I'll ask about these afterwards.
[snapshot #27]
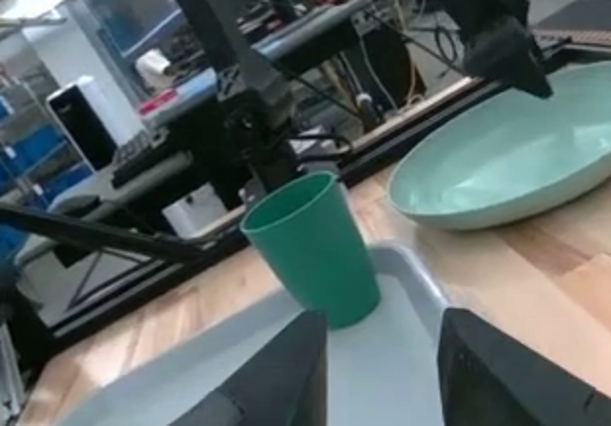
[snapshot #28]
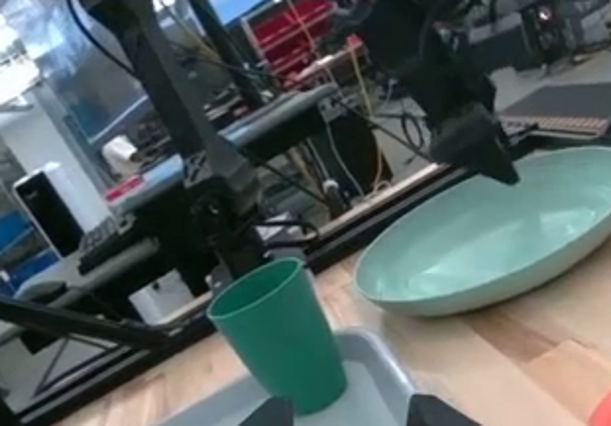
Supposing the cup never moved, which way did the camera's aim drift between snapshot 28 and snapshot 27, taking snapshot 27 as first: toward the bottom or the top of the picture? the top
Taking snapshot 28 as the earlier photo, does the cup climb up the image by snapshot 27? yes
